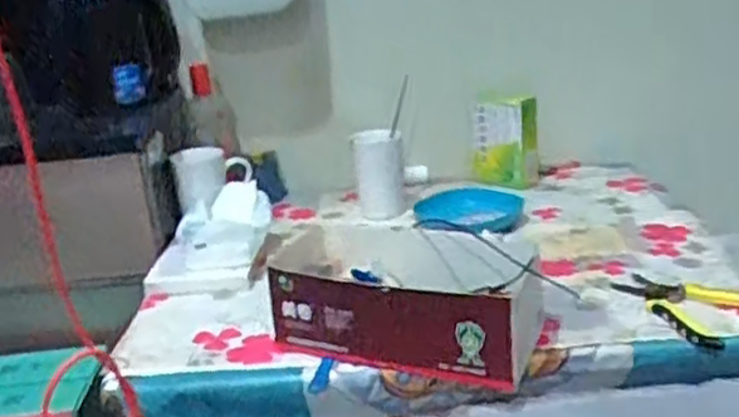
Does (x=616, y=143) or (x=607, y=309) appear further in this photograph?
(x=616, y=143)

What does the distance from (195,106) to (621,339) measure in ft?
2.21

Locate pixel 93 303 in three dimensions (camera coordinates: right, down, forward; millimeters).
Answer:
(-355, 122, 1052)

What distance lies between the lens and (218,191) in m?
1.08

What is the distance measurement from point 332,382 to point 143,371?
0.621 ft

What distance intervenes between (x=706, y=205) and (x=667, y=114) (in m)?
0.37

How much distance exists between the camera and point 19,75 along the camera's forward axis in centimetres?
105.0

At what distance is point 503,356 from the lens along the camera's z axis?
746 millimetres

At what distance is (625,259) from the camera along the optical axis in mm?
967

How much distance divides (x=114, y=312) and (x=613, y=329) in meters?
0.62

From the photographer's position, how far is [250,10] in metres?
1.18

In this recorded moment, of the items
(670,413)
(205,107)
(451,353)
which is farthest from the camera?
(205,107)

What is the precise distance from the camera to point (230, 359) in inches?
32.41

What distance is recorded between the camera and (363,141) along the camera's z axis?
43.77 inches

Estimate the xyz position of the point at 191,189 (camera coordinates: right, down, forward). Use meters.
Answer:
(-0.246, -0.027, 1.132)

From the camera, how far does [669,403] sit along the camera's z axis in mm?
833

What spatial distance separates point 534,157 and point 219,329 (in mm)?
584

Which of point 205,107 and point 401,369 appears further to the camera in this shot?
point 205,107

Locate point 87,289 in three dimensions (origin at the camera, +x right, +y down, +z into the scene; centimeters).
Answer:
(-36.1, 10.4, 104.5)

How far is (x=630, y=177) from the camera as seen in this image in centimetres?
125.6

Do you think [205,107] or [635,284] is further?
[205,107]

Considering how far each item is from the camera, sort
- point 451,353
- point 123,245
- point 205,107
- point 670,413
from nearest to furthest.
1. point 451,353
2. point 670,413
3. point 123,245
4. point 205,107

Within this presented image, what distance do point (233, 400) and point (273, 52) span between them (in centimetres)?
60.6
